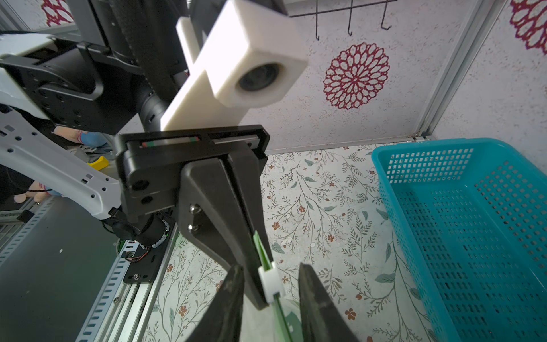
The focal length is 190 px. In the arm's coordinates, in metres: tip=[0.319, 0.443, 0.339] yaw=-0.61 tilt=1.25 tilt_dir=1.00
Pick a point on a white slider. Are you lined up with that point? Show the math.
White slider: pixel (271, 282)
Where the gripper would land if it went straight down: (272, 276)
Offset right in the picture ~ -0.001 m
Offset up in the picture ~ -0.002 m
Picture right, in the arm's axes = (cos(yaw), sin(yaw)) = (cos(-0.61), sin(-0.61)) = (0.820, -0.573)
Picture up, in the arm's axes = (-sin(yaw), cos(yaw)) = (0.573, 0.820)
Move = offset right * picture right + offset up * picture up = -0.001 * (0.820, -0.573) + (-0.002) * (0.573, 0.820) = (-0.002, -0.001) m
Target = tip + move = (0.319, 0.443) + (-0.002, -0.001) = (0.317, 0.442) m
Distance to move = sqrt((-0.002)**2 + (-0.001)**2) = 0.002 m
Lined up (within 0.02 m)? 0.002 < 0.02, so yes
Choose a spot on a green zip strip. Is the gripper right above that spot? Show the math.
Green zip strip: pixel (260, 249)
Where the gripper would land if it went straight down: (272, 276)
Offset right in the picture ~ -0.006 m
Offset up in the picture ~ 0.012 m
Picture right, in the arm's axes = (cos(yaw), sin(yaw)) = (cos(-0.61), sin(-0.61)) = (0.820, -0.573)
Picture up, in the arm's axes = (-sin(yaw), cos(yaw)) = (0.573, 0.820)
Move = offset right * picture right + offset up * picture up = -0.006 * (0.820, -0.573) + 0.012 * (0.573, 0.820) = (0.002, 0.013) m
Target = tip + move = (0.319, 0.443) + (0.002, 0.013) = (0.321, 0.456) m
Distance to move = sqrt(0.002**2 + 0.013**2) = 0.013 m
Lined up (within 0.02 m)? 0.013 < 0.02, so yes
